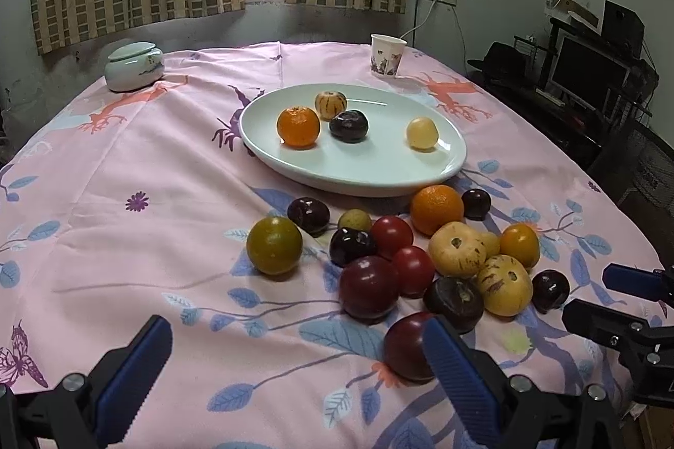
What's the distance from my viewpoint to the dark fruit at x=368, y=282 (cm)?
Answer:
Looks like 17.6 centimeters.
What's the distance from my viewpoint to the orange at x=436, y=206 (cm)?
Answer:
Looks like 22.8 centimeters.
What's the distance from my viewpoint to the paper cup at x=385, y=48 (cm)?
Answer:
Looks like 51.1 centimeters.
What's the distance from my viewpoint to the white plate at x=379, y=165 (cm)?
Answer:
Looks like 31.5 centimeters.
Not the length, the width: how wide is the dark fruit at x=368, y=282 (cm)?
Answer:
Best guess: 3.6 centimeters.
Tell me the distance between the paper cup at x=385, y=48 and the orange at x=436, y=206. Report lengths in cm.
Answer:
My estimate is 43.6 centimeters.
